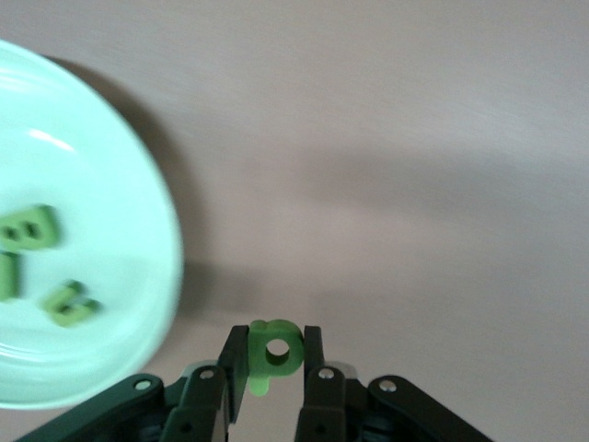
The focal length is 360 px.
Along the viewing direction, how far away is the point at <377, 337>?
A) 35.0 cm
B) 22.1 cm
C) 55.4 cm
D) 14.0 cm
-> B)
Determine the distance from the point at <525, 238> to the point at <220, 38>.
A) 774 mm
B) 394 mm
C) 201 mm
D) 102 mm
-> C)
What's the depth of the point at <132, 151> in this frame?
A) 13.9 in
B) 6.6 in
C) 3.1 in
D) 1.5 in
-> B)
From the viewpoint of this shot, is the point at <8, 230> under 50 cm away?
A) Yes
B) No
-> A)
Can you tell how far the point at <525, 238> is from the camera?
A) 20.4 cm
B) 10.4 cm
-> A)
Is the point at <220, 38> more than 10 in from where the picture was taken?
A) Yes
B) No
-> B)
